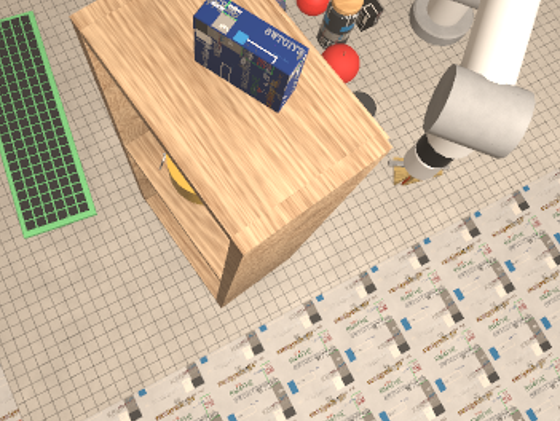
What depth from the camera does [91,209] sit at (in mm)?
985

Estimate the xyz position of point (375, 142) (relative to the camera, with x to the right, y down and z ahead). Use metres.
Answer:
(0.077, -0.055, 0.466)

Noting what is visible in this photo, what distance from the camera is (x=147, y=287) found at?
0.981 m

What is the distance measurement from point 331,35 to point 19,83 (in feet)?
1.947

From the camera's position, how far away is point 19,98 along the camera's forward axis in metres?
1.013

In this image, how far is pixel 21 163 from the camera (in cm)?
98.5

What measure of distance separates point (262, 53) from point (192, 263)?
25.06 inches

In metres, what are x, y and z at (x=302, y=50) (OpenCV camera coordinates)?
(0.016, -0.115, 0.403)

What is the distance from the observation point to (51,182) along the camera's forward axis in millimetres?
984

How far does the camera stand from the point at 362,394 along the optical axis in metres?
1.707

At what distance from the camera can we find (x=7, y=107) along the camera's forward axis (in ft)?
3.299

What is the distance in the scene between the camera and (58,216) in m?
0.972

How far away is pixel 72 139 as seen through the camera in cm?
101.2

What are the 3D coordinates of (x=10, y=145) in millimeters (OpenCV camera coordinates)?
(-488, -116, 990)
